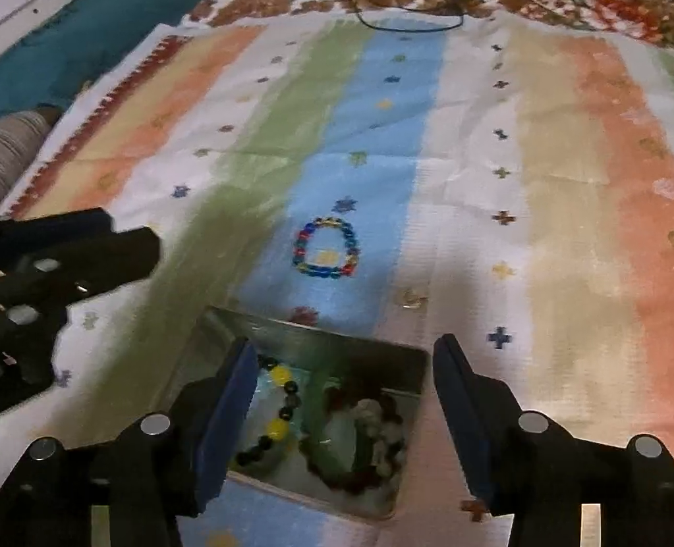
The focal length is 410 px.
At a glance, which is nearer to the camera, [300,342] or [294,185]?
[300,342]

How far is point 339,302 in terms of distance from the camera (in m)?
0.307

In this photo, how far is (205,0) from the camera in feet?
2.596

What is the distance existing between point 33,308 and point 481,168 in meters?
0.367

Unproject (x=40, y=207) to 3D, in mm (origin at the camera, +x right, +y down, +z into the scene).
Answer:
(-423, -87, 458)

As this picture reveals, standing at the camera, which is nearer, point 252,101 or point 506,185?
point 506,185

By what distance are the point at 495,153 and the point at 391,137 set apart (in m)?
0.110

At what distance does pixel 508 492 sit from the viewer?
6.6 centimetres

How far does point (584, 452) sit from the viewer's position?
69mm

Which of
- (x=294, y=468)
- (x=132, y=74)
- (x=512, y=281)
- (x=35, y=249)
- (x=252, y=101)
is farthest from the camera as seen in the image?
(x=132, y=74)

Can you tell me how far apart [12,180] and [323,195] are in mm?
559

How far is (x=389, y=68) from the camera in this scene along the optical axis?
50.0 cm

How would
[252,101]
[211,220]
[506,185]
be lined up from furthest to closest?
[252,101] > [211,220] > [506,185]

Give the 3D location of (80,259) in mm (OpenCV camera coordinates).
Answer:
(-76, -3, 104)

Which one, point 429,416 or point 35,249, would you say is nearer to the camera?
point 35,249

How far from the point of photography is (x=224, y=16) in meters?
0.738

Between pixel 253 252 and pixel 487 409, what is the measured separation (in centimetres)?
28.7

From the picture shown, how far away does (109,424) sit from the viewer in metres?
0.259

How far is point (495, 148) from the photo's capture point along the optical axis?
1.213 feet

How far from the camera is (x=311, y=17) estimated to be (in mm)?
657

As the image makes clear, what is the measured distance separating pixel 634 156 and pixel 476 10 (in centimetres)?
43.9

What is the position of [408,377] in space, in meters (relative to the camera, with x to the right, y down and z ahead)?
(0.042, 0.062, 0.233)

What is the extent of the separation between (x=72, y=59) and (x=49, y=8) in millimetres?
404
